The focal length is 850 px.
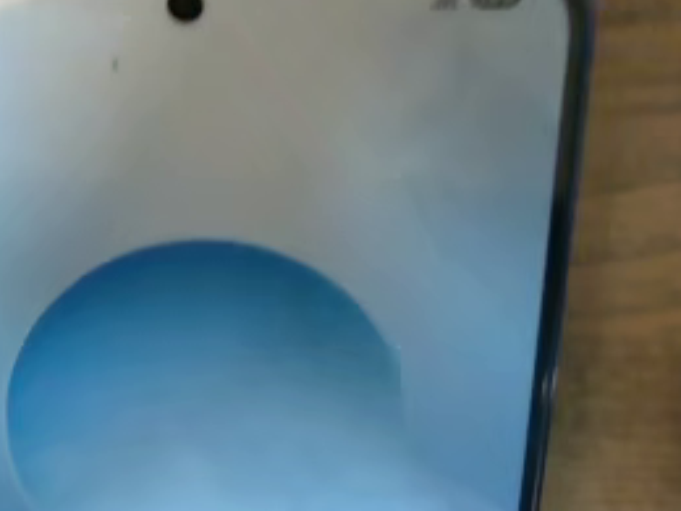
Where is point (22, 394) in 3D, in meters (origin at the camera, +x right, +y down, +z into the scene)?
(-0.034, 0.015, 0.086)

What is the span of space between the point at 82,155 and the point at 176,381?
0.083ft

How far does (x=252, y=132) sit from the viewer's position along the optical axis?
81 mm

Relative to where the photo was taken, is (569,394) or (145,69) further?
(569,394)

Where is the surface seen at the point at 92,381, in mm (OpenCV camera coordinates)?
(-26, 13, 87)

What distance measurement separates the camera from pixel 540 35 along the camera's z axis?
0.272ft

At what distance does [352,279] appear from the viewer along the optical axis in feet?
0.286

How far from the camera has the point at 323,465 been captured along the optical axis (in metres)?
0.093

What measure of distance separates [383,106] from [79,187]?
30mm

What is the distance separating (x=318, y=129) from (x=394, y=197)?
0.40 inches

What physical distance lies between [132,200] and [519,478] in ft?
0.175

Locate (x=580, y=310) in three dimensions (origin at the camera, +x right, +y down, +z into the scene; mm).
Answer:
(28, 7, 105)

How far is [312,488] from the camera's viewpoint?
0.308 feet

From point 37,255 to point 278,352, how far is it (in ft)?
0.087

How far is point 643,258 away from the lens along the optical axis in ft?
0.344

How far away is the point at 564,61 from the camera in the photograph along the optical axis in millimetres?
84

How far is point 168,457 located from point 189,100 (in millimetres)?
38

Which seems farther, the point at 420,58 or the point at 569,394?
the point at 569,394

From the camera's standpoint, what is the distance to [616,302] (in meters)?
0.106

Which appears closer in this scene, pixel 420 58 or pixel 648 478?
pixel 420 58

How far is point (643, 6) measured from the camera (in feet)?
0.316
